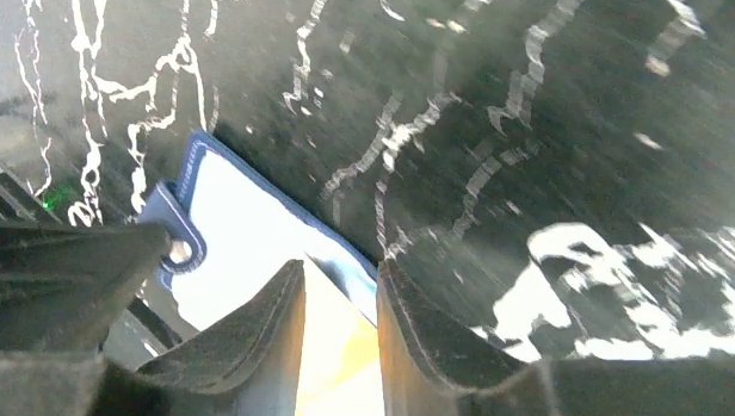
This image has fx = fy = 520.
The spot at column 732, row 173 is at a depth of 12 cm.
Between the spot at column 732, row 173 and the spot at column 469, row 168, the distance is 6 cm.
The camera is separated from the spot at column 646, row 318 by 15 cm.
